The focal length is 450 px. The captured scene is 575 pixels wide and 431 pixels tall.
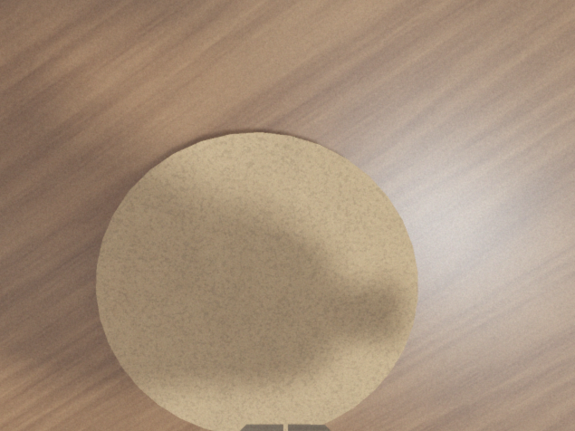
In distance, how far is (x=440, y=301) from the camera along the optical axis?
0.13 m

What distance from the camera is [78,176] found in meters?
0.12

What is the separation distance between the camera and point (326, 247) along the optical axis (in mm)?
121

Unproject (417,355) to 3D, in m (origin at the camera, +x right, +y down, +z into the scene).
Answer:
(0.038, 0.041, 0.132)

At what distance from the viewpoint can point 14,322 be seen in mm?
129

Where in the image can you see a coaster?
(256, 283)

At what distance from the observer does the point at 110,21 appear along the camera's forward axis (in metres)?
0.11

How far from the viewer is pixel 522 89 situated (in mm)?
117

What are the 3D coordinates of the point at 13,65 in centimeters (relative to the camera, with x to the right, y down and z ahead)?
(-6.9, -3.8, 11.4)

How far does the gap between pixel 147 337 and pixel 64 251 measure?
3.3 cm

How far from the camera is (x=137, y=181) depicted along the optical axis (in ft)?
0.40

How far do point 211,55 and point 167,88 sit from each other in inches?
0.55

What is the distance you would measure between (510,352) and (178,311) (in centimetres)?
9.6

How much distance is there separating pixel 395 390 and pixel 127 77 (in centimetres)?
11.5

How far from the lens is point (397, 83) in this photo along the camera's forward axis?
11.7 cm
